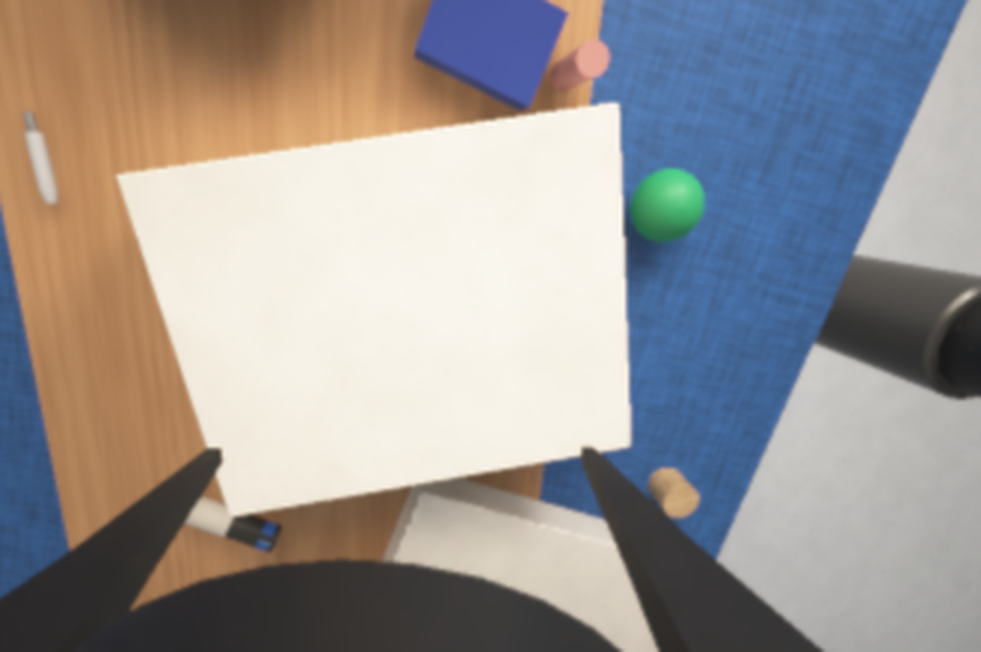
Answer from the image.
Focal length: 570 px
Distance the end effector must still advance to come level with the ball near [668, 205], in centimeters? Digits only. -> 20.3
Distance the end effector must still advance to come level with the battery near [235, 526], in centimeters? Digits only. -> 19.5
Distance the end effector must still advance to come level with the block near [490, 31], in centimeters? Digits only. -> 21.5
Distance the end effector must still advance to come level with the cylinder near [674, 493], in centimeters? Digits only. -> 20.9
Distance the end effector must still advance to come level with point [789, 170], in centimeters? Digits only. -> 25.3
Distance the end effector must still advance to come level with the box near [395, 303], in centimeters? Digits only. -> 14.3
